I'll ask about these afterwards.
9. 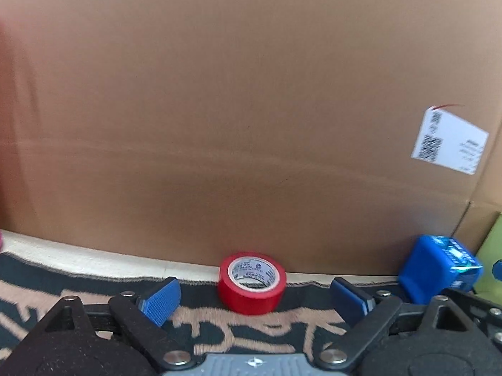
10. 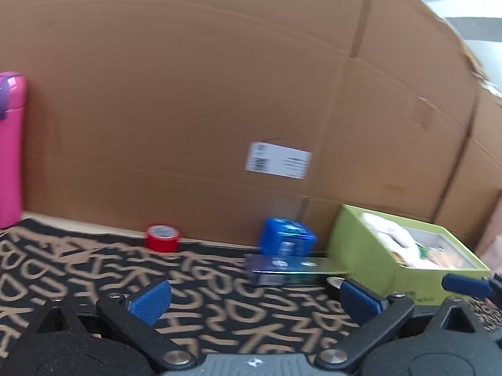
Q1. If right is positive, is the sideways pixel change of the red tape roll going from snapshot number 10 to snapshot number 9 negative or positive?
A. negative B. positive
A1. B

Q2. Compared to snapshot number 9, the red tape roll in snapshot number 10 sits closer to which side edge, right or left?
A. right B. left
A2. B

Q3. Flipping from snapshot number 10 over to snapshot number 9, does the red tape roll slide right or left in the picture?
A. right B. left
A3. A

